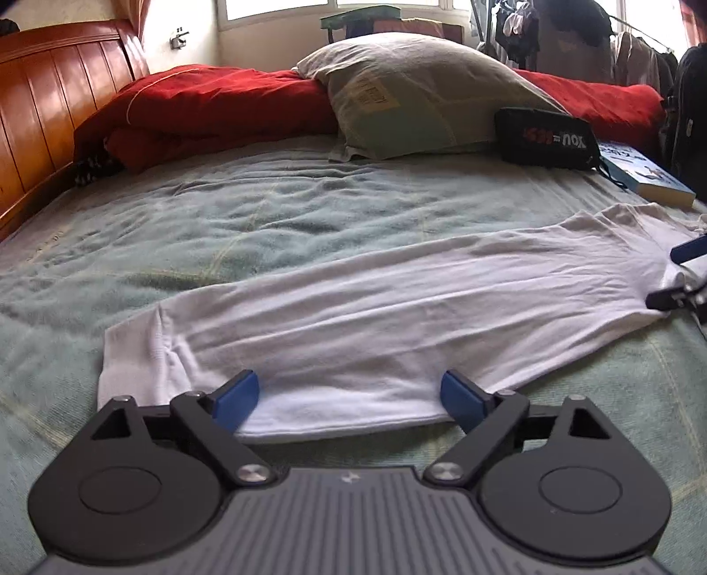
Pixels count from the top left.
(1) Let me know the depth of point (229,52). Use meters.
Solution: Estimated at 1.735 meters.
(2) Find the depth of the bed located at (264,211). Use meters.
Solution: About 0.309 meters from the camera.
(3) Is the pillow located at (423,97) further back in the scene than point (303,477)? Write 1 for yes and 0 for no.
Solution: 1
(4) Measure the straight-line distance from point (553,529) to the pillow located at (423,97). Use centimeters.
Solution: I'd say 52.4 centimeters.
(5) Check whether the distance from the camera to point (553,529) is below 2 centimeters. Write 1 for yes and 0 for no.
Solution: 0
